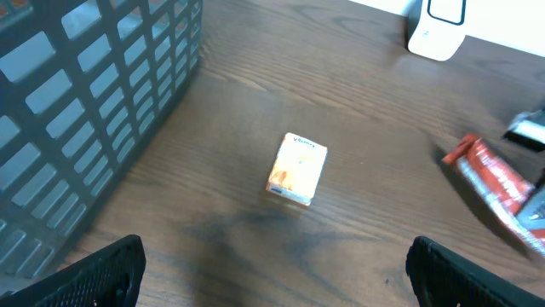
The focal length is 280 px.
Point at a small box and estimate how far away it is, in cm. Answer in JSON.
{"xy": [294, 177], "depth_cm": 30.4}
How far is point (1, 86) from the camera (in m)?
0.120
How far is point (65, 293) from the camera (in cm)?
6.2
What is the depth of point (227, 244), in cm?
27.6
